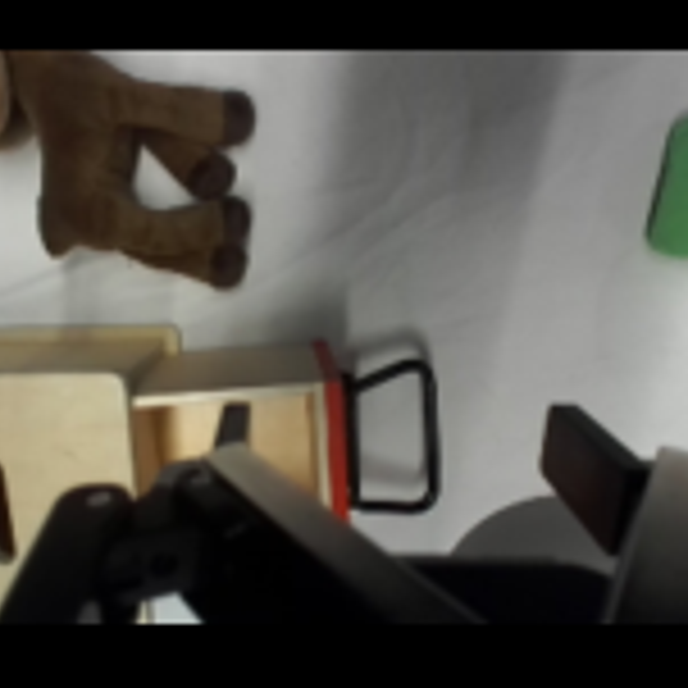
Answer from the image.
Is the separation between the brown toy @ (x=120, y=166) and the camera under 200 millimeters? No.
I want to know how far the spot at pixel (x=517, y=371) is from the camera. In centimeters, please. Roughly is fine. Approx. 37 centimeters.
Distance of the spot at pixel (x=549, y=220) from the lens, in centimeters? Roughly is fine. Approx. 35 centimeters.
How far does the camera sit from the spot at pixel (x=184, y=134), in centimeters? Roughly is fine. Approx. 30 centimeters.
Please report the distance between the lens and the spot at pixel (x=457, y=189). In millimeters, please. Approx. 345 millimeters.
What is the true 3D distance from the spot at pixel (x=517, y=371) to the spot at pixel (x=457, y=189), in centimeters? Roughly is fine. Approx. 12 centimeters.
